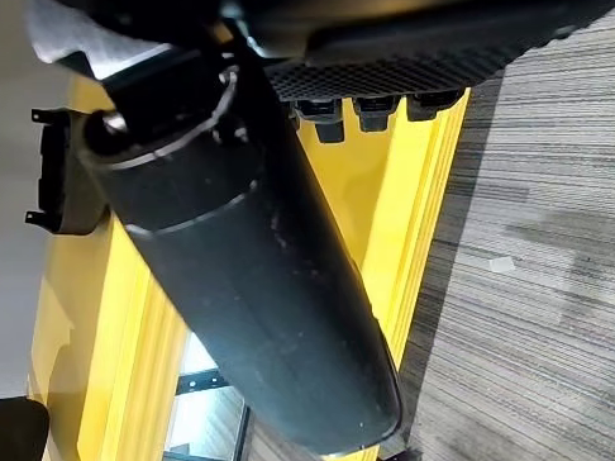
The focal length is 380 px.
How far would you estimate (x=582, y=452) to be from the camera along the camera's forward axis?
58.6 cm

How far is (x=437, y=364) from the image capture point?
0.804m

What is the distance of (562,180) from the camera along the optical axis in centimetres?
66.9

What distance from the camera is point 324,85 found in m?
0.079

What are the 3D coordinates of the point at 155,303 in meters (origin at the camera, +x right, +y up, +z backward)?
(-0.137, -0.066, -0.357)

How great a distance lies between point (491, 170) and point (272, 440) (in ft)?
3.121

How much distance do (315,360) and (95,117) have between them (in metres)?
0.058

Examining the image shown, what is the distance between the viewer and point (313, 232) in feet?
0.230

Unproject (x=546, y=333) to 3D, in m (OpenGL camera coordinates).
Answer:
(0.425, -0.183, -0.654)

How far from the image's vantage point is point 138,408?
363mm

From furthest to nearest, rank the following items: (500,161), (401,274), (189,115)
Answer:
(500,161)
(401,274)
(189,115)

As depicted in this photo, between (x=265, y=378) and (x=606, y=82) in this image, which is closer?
(x=265, y=378)

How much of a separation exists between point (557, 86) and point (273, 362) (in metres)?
0.837

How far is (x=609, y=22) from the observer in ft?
2.097

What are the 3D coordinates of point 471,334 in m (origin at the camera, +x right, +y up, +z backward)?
(0.333, -0.211, -0.755)

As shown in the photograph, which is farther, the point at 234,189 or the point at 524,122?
the point at 524,122

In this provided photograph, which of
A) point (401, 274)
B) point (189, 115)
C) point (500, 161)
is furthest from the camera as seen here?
point (500, 161)

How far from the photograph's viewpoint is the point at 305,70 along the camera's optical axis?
0.231 feet

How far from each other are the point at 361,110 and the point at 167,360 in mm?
327

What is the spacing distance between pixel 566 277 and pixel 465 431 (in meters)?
0.358

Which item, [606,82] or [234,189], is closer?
[234,189]

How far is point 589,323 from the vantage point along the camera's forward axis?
0.608 m

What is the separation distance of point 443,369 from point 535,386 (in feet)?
0.593
